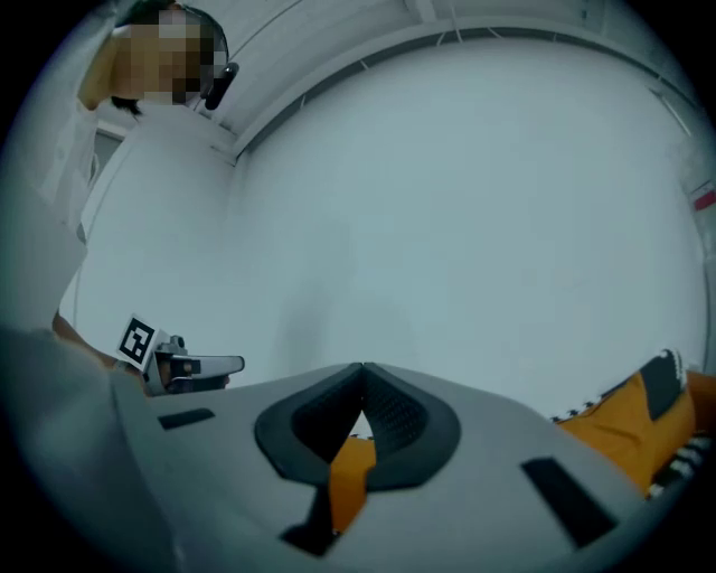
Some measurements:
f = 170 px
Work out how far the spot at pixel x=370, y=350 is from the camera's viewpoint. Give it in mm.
521 millimetres

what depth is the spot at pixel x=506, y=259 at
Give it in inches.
14.8 inches

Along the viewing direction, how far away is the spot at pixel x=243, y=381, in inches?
31.0 inches

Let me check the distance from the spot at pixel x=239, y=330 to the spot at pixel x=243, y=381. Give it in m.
0.301 metres

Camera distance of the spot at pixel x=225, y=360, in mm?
176 millimetres

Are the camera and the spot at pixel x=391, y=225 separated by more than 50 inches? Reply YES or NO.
NO

